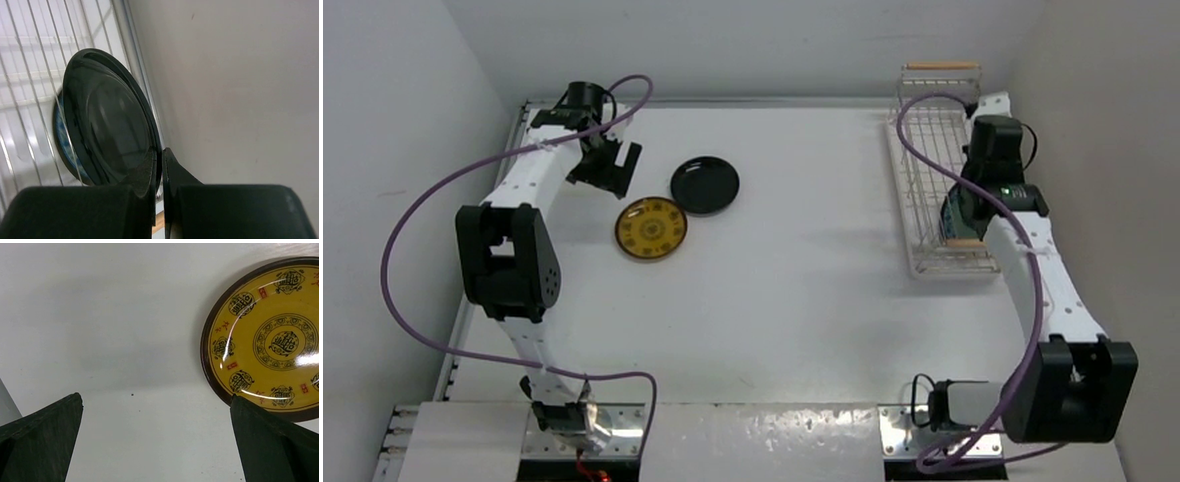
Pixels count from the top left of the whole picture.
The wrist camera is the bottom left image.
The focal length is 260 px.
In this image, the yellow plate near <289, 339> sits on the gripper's right.
